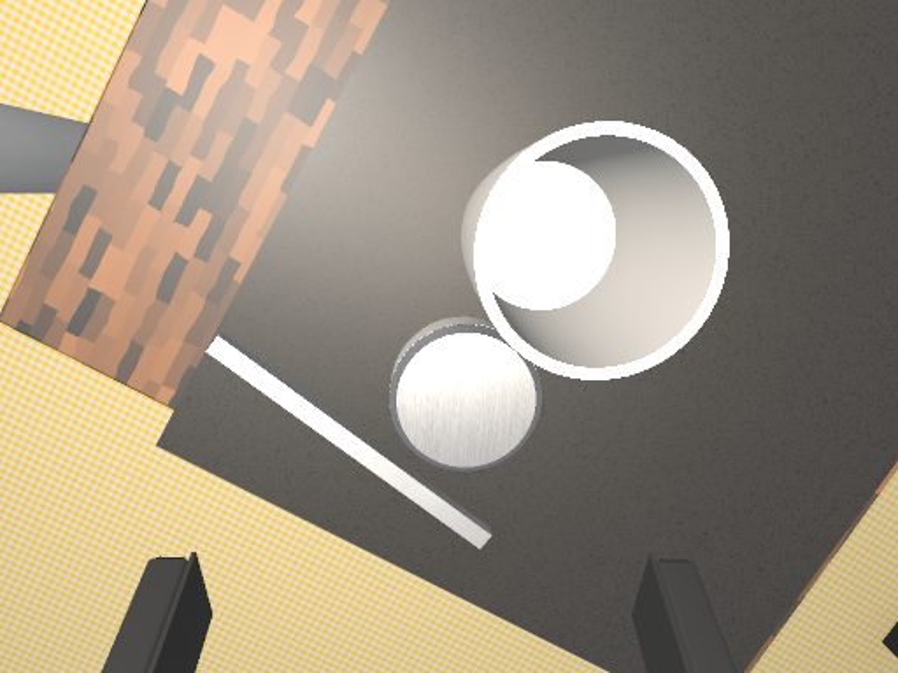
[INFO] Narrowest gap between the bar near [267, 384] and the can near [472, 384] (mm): 19 mm
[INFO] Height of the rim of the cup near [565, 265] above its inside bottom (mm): 127 mm
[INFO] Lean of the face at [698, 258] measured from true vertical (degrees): 0°
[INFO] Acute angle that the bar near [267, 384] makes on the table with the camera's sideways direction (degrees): 39°
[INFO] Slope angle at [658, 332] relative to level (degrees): 90°
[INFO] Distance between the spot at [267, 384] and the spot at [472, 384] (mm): 119 mm
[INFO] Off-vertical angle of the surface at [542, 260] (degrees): 90°
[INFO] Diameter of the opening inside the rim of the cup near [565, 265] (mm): 89 mm
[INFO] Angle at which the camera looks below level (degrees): 78°
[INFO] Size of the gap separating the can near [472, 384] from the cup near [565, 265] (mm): 9 mm
